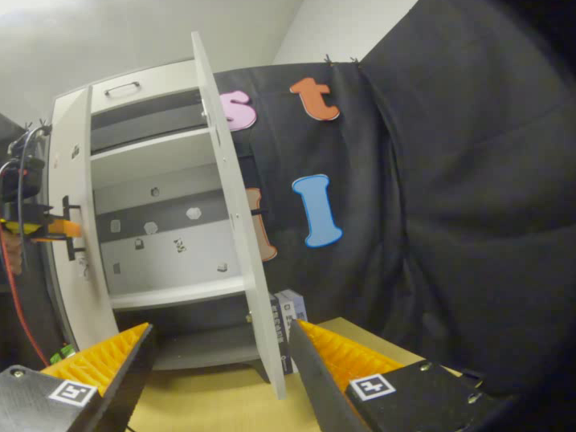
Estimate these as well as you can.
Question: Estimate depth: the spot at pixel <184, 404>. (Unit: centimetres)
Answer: Approx. 45.0 cm.

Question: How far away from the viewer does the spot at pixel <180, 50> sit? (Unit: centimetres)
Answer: Approx. 181.8 cm.

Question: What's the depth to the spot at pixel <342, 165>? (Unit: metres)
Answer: Approx. 1.065 m.

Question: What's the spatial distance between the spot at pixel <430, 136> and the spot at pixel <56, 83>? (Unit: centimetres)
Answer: Approx. 294.9 cm.

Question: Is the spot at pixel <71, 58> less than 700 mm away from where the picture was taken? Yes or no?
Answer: No.

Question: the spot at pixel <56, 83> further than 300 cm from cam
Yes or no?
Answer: No.

